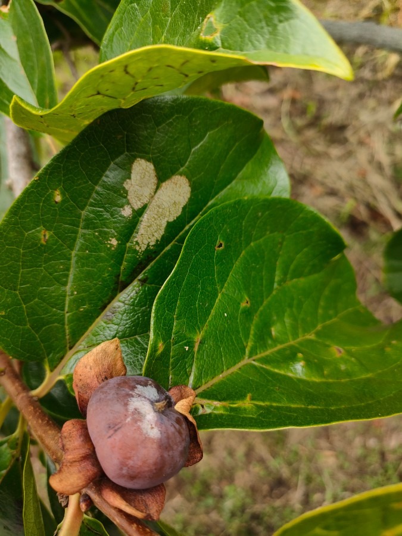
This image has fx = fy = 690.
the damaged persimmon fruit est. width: 4.2 centimeters
